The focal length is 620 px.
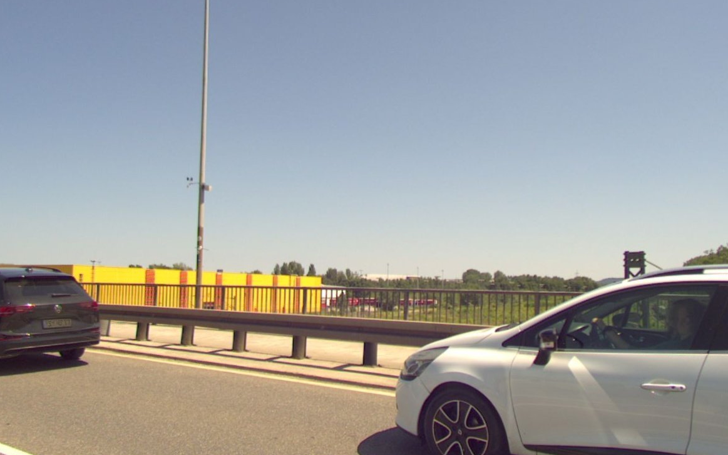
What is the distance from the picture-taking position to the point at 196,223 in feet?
50.2

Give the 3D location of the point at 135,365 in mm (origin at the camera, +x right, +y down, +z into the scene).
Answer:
(-3505, 2044, 9401)

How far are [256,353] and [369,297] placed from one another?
271 centimetres

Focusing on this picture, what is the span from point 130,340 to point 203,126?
591cm

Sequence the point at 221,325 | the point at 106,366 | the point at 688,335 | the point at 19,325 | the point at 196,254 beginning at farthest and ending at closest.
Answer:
the point at 196,254 > the point at 221,325 > the point at 106,366 > the point at 19,325 > the point at 688,335

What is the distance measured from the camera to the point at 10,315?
7959 millimetres

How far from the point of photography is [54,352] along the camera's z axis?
8055 millimetres

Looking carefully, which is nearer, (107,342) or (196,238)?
(107,342)

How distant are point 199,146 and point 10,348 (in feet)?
27.4

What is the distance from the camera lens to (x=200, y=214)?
1535 cm

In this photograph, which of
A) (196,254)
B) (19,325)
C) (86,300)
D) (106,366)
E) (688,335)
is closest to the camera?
(688,335)

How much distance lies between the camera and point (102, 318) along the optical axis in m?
8.65

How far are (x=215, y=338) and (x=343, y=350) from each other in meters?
3.44

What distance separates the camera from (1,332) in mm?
7989

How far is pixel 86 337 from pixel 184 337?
407 centimetres

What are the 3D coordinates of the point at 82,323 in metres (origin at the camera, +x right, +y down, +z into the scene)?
(-3.88, 1.28, 8.45)

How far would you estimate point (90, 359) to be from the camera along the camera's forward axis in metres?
9.34

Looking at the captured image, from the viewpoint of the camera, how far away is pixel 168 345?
11.2m

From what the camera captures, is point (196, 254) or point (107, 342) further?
point (196, 254)

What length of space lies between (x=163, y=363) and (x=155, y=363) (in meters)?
0.13

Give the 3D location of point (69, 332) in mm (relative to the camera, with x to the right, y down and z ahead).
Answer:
(-4023, 1380, 8356)

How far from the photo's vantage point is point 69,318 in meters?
8.36

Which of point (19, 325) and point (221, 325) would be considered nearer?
point (19, 325)
